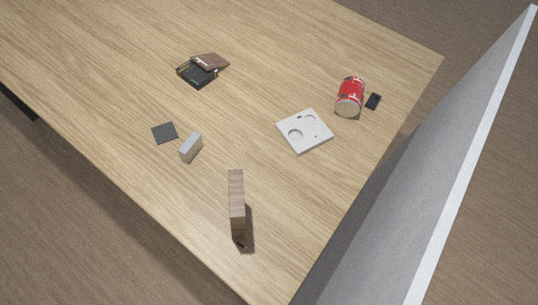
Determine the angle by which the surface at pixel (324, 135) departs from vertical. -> 90 deg
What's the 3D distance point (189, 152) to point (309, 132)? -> 0.333 m
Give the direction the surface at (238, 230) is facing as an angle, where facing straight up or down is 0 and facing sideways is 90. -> 90 deg
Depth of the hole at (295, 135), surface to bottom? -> 0.014 m
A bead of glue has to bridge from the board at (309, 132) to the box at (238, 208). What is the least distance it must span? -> 0.193 m
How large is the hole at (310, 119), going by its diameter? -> 0.033 m
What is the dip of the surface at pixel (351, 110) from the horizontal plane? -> 90 deg
